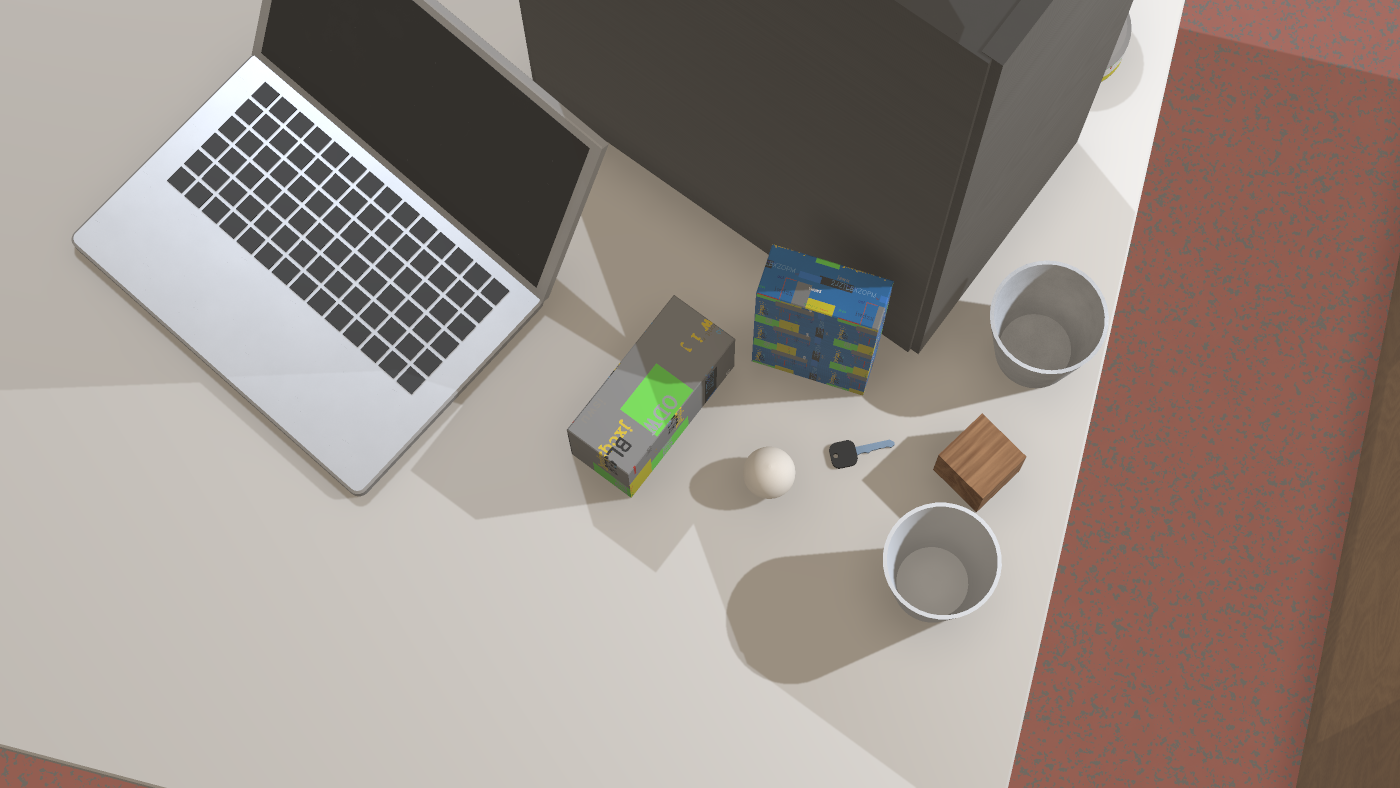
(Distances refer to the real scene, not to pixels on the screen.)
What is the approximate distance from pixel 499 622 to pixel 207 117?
46.7cm

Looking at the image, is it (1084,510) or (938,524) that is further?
(1084,510)

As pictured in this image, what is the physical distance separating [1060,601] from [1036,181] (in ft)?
2.36

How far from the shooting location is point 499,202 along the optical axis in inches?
74.30

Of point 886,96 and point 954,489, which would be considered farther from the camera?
point 954,489

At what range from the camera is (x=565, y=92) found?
6.349 feet

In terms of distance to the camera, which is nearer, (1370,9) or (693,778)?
(693,778)

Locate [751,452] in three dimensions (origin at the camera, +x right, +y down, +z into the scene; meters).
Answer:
(0.039, 0.045, 1.907)

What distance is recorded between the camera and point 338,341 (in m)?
1.92

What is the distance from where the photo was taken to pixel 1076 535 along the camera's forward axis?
8.263 ft

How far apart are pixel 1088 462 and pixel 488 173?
897 mm

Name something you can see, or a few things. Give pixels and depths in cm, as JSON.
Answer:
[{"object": "ball", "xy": [769, 472], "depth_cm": 186.2}, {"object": "box", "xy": [819, 319], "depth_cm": 176.9}]

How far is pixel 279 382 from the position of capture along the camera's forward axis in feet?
6.27

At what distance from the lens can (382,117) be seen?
6.297 feet

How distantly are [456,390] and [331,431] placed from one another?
100 mm

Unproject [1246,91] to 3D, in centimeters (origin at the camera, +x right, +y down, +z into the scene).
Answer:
(58.1, -32.2, 264.6)

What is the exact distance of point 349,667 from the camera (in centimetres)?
186.4

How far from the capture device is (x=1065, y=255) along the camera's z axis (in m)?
1.95
